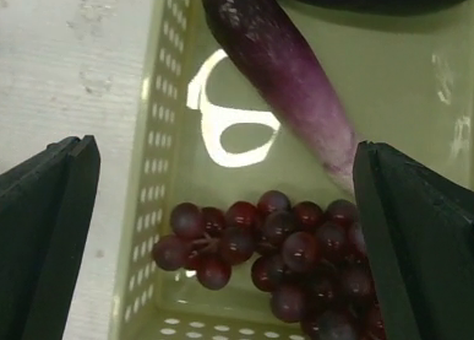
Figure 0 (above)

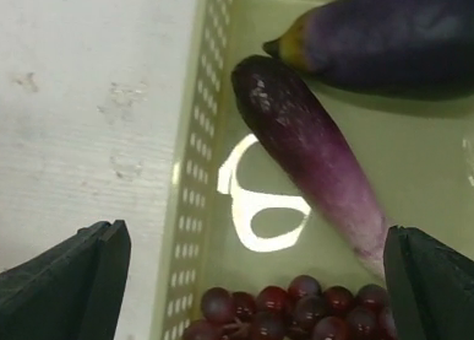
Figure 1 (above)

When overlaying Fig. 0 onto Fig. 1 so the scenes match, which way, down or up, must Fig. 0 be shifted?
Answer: down
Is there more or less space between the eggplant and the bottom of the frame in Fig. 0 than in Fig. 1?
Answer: more
